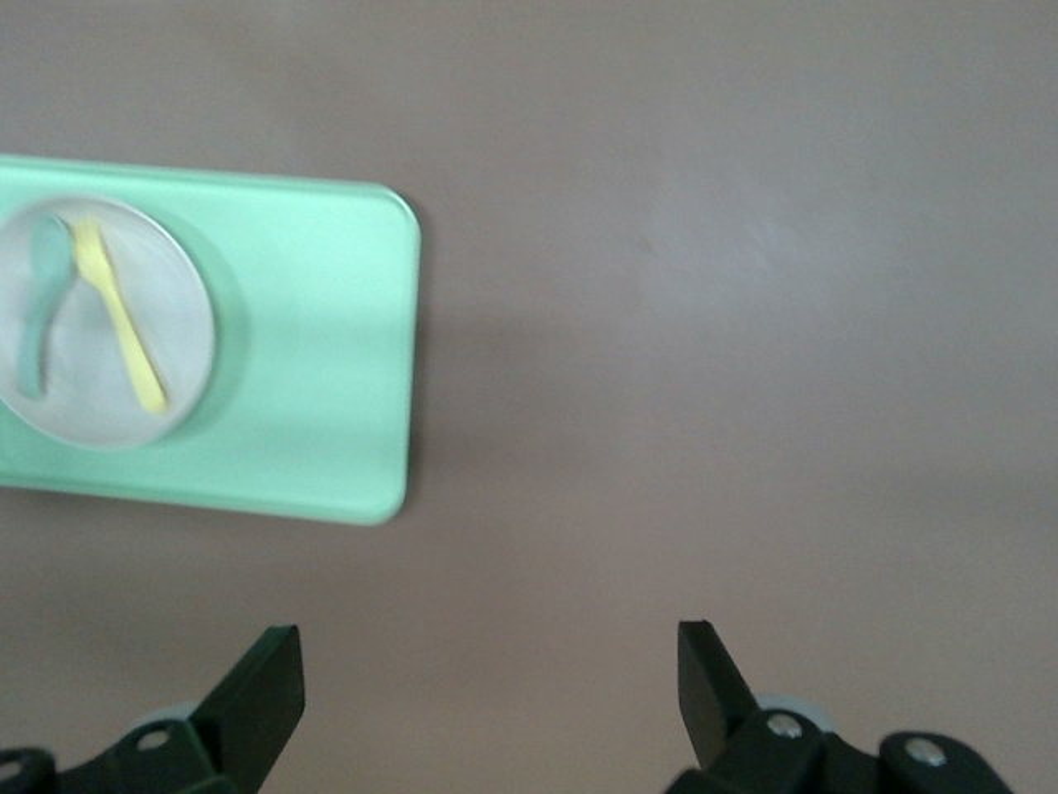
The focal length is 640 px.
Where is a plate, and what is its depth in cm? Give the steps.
Location: (86, 406)
Opposite edges: (107, 199), (107, 449)
Apparent size = 449 - 199 = 250 px
Physical size: about 20.0 cm
Distance from the camera = focal length * physical size / apparent size = 640 * 20.0 / 250 = 51.2 cm
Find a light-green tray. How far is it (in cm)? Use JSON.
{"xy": [295, 430], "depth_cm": 52.1}
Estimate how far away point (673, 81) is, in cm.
45.8
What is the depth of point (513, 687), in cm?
55.0
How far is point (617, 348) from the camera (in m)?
0.494
